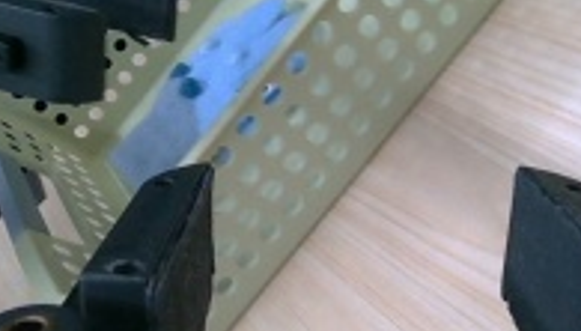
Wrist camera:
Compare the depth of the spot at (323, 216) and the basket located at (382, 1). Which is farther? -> the spot at (323, 216)
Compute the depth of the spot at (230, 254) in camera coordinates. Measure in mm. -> 270mm
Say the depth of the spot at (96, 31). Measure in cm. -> 15.2cm
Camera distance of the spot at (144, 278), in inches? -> 2.8in
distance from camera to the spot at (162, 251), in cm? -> 7.6cm
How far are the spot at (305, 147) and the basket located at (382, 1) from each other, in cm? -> 6.5cm
